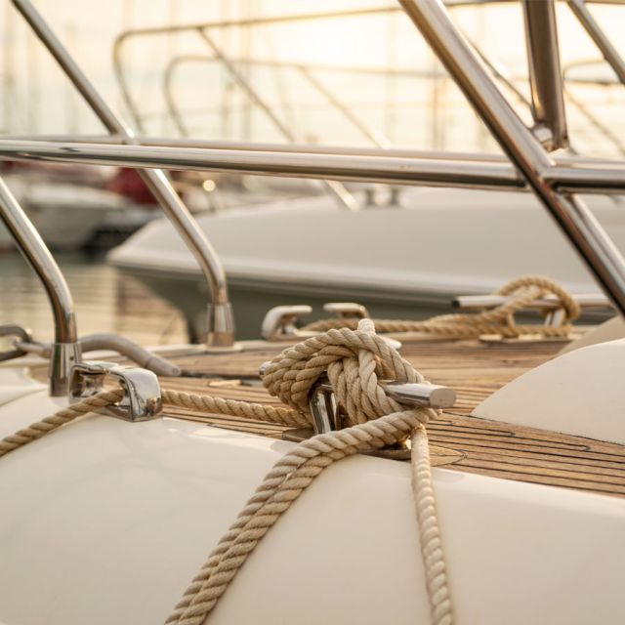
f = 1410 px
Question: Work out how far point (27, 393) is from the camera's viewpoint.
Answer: 1.76 m

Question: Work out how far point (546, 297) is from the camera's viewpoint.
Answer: 2.39 m

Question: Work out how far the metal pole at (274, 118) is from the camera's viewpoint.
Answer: 3.63 m

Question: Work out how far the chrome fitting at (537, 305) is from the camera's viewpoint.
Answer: 2.37 m

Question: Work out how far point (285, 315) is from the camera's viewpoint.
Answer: 2.17 m

